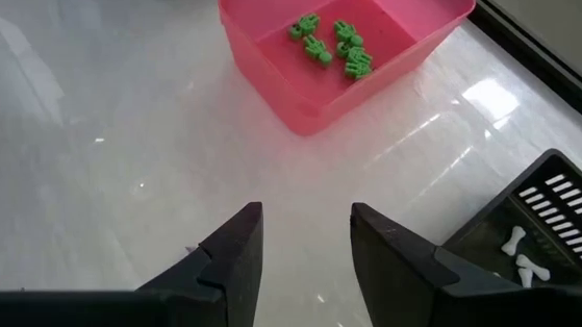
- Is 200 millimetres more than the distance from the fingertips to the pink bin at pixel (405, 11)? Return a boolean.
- False
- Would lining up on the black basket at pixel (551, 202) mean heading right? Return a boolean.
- True
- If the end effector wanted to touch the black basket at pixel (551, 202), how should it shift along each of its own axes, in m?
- You'd move 0.197 metres to the right, 0.063 metres down and 0.137 metres forward.
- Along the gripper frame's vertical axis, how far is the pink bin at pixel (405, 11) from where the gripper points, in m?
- The up/down offset of the pink bin at pixel (405, 11) from the tool axis, in the tool frame, is 0.079 metres up.
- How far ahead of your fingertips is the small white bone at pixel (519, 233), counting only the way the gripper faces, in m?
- Around 0.135 metres to go.
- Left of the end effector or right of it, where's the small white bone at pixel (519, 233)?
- Should be right.
